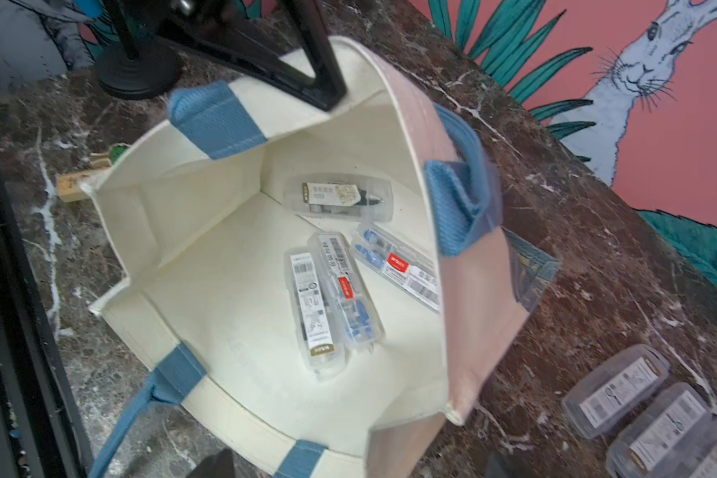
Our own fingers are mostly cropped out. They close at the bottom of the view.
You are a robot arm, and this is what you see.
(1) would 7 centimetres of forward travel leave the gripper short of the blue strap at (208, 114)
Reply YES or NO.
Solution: YES.
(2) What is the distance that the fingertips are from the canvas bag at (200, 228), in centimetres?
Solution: Something like 29.5 centimetres.
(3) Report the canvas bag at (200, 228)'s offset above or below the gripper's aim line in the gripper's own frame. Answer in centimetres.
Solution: For the arm to point straight at the canvas bag at (200, 228), its up/down shift in gripper coordinates is 3.0 centimetres down.
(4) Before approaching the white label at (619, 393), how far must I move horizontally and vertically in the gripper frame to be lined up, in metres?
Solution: Go 0.278 metres to the right and 0.191 metres down.
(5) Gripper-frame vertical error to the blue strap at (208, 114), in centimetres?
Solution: The up/down move of the end effector in its own frame that lines it up with the blue strap at (208, 114) is 7.3 centimetres up.
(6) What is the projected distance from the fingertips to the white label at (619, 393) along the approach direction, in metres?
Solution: Roughly 0.223 metres.
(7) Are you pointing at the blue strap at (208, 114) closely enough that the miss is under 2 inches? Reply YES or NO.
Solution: NO.
